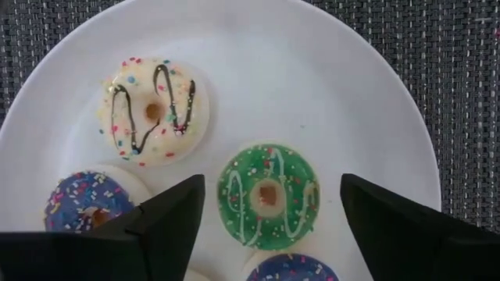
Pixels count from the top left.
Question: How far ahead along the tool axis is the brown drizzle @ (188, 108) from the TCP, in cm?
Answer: 1.0 cm

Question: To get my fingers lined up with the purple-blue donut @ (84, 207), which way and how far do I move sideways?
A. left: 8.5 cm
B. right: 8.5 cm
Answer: A

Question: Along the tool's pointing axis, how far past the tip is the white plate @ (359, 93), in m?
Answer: 0.022 m

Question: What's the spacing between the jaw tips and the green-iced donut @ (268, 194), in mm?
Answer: 4 mm

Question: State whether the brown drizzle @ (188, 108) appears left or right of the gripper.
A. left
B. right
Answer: A

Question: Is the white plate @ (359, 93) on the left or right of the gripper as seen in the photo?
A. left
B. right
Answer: B

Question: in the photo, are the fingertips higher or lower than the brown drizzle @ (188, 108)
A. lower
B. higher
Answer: A

